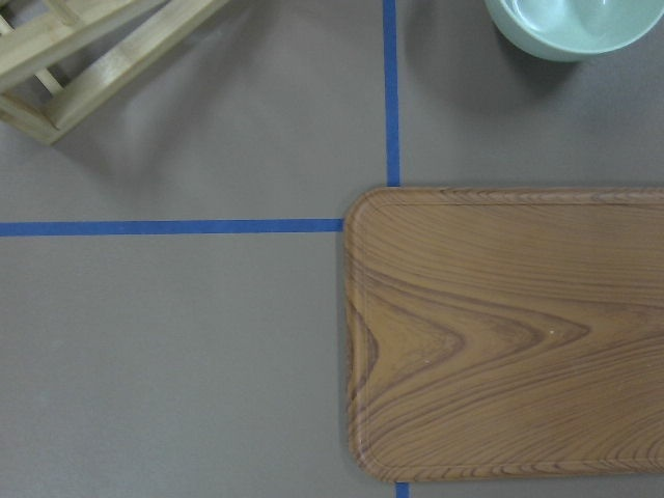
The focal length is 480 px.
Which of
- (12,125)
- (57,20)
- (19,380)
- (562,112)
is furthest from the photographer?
(562,112)

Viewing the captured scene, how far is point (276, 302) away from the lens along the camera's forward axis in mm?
361

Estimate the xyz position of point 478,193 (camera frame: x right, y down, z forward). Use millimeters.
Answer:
(109, -44, 360)

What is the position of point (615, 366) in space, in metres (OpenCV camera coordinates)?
(0.212, 0.086, 0.360)

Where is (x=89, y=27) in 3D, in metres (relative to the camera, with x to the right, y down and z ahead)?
(-0.142, -0.131, 0.281)

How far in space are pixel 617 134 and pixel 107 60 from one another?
389 mm

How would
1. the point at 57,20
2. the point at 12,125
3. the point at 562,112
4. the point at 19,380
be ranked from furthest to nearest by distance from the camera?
the point at 562,112
the point at 19,380
the point at 12,125
the point at 57,20

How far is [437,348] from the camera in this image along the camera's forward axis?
0.35 meters

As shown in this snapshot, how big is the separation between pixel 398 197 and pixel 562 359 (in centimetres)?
17.1

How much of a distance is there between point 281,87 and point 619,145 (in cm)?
26.7

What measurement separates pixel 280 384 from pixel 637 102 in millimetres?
354

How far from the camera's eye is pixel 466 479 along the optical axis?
0.35 m

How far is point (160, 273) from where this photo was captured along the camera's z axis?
0.36 meters

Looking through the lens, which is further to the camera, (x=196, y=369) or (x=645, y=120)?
(x=645, y=120)

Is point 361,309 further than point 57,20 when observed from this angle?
Yes

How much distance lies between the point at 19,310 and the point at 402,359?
11.11 inches

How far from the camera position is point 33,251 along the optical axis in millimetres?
355

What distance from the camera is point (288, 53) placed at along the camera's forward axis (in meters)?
0.37

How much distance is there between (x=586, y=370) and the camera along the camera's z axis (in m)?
0.36

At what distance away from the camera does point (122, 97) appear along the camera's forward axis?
362 millimetres

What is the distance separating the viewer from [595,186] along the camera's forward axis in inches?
14.74

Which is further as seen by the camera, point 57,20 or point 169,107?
point 169,107

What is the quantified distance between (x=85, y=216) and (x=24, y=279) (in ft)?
0.21
